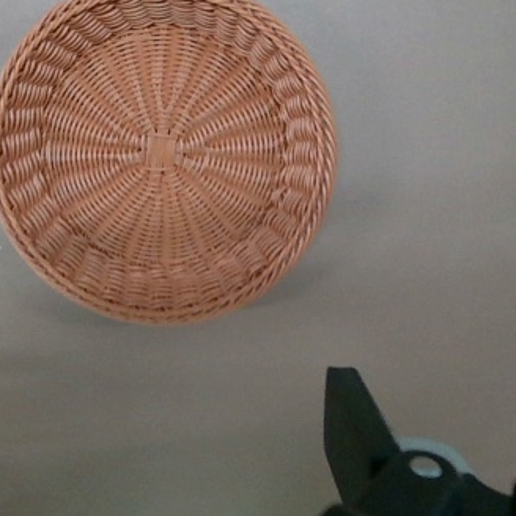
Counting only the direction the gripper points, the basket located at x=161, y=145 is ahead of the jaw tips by 395mm.
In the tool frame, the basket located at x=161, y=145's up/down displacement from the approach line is 19mm up.
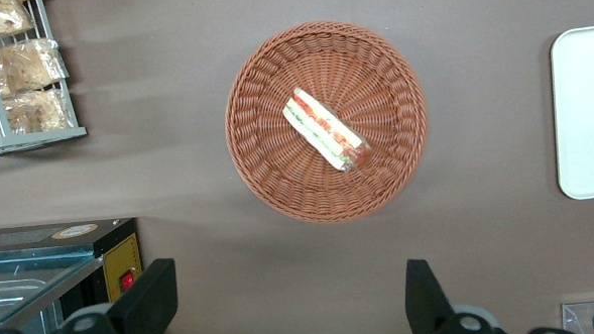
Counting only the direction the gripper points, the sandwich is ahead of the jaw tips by 366mm.
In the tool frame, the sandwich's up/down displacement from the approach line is 5mm up.
